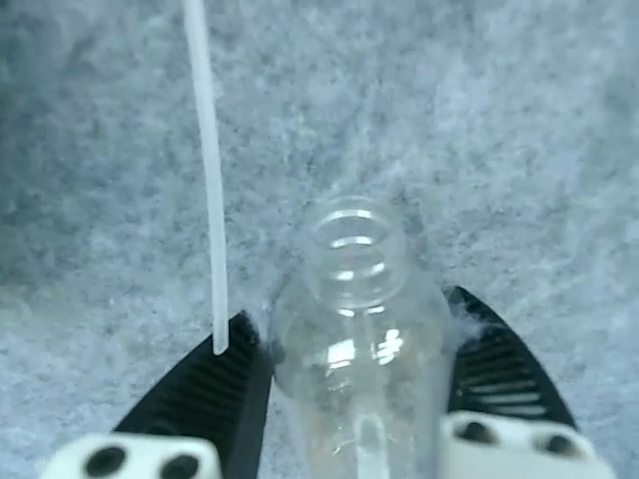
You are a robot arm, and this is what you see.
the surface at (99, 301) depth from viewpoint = 12.6 centimetres.
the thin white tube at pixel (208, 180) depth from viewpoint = 10.3 centimetres.
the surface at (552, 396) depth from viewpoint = 8.4 centimetres.
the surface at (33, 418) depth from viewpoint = 16.3 centimetres.
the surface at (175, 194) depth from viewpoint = 10.5 centimetres.
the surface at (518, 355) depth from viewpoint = 9.5 centimetres.
